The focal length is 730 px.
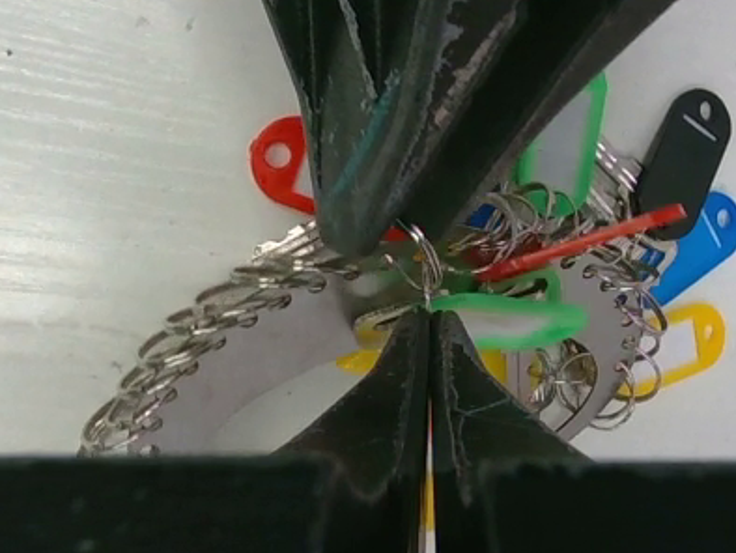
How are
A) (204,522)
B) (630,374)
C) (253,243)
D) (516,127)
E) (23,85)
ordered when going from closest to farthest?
(204,522) → (516,127) → (23,85) → (253,243) → (630,374)

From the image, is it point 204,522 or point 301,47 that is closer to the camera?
point 204,522

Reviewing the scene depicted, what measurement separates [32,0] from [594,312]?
14.8 cm

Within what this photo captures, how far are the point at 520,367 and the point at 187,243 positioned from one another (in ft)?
0.297

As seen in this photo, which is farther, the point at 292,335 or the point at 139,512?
the point at 292,335

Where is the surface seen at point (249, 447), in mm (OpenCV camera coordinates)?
(-30, 43, 192)

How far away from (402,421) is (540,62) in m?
0.055

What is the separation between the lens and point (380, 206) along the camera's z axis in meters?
0.119

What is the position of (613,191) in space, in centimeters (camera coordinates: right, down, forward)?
(7.0, -2.4, 20.1)

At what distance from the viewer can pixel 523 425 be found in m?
0.087

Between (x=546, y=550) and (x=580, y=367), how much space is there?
0.172 metres

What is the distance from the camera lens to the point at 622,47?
105 mm

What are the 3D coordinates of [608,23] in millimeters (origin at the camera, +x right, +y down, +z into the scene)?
(33, -34, 95)

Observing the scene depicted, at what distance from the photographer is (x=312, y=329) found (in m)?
0.169

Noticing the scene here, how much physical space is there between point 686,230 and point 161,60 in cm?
14.9

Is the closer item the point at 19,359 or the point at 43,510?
the point at 43,510

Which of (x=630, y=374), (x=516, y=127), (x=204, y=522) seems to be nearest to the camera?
(x=204, y=522)

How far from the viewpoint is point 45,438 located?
7.02 inches

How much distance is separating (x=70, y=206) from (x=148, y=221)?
0.055 ft

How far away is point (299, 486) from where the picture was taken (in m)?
0.034

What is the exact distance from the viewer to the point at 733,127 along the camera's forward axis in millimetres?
214

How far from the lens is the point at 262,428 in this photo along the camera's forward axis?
0.191 meters

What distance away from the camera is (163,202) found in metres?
0.174
